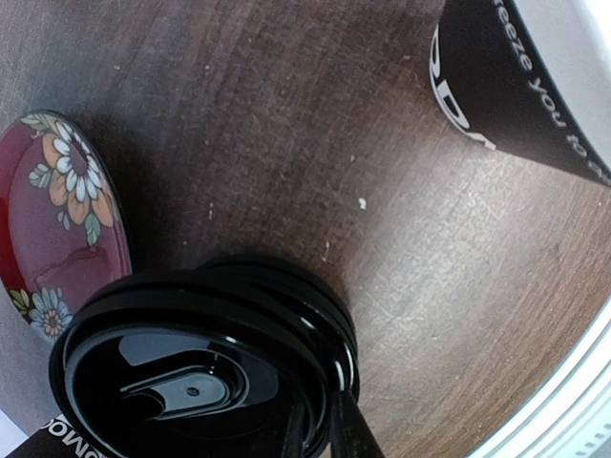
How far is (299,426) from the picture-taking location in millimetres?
80

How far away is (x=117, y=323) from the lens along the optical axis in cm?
7.3

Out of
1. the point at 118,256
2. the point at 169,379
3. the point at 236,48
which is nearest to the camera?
the point at 169,379

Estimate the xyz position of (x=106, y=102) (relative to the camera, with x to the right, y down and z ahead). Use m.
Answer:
(-0.110, -0.072, 0.136)

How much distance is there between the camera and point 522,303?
137 millimetres

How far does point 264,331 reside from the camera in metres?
0.09

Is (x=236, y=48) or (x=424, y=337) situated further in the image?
(x=424, y=337)

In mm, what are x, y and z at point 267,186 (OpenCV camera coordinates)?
(-20, -23, 138)

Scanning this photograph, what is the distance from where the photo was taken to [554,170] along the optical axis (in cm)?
11.8

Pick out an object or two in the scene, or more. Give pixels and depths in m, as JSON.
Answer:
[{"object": "black lids", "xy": [191, 372], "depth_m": 0.097}]

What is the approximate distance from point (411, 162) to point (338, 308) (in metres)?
0.07

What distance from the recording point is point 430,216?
0.435 ft

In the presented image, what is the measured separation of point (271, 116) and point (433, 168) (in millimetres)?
72

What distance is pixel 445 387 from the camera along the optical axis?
0.511ft

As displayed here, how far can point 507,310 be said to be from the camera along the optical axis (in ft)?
0.46

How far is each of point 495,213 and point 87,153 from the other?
0.20m

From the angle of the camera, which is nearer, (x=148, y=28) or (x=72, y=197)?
(x=148, y=28)

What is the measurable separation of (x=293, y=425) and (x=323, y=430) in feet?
0.09
